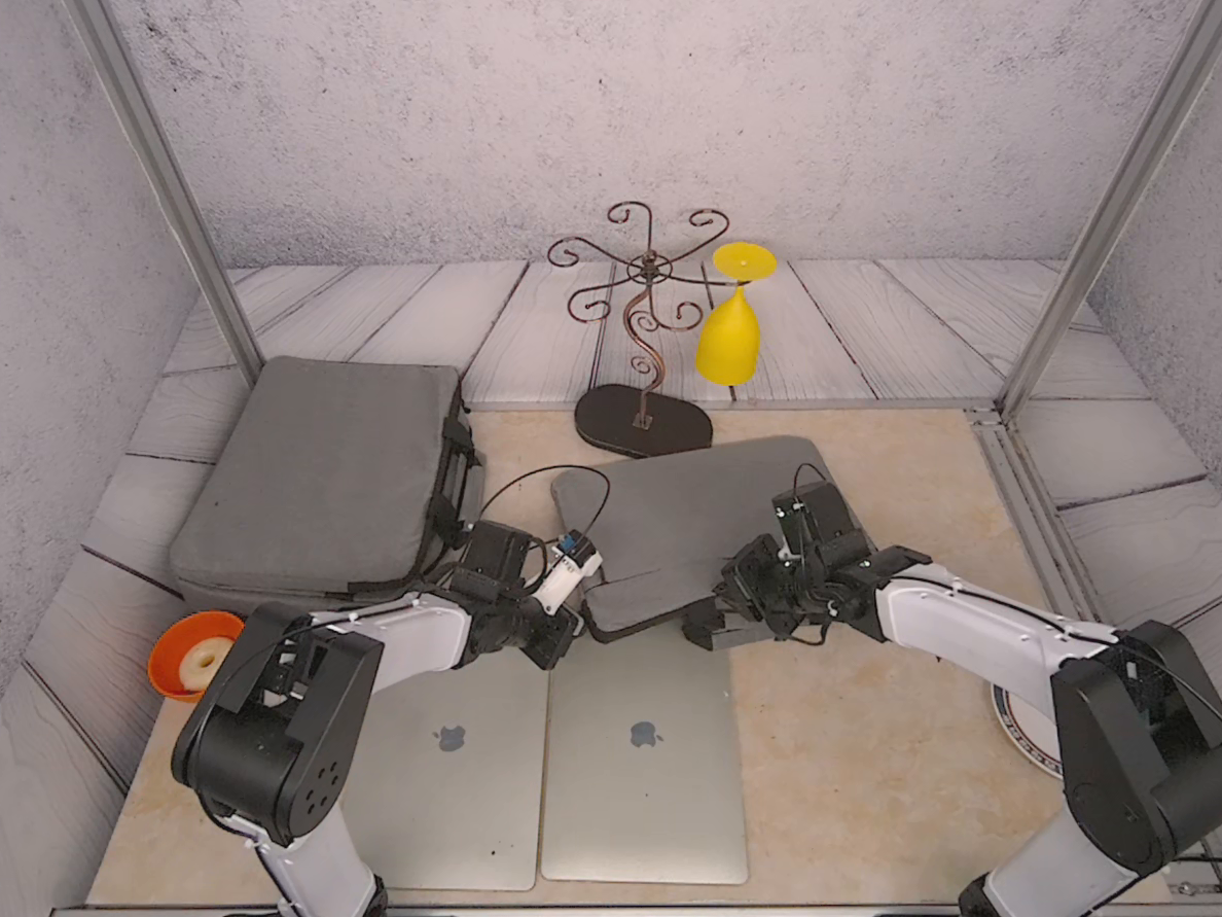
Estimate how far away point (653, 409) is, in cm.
120.3
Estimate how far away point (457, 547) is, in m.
1.051
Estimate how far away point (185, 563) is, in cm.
93.4
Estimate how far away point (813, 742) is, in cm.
89.0
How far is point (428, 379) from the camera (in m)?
1.174
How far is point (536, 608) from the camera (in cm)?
84.9
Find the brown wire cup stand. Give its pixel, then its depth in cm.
(644, 418), 118.0 cm
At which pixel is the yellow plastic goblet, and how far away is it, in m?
(727, 330), 0.979 m
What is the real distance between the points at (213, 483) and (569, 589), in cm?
52.2
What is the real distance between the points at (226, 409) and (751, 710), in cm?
82.8
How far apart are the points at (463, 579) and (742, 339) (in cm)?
46.5
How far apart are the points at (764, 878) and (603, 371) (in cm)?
73.6
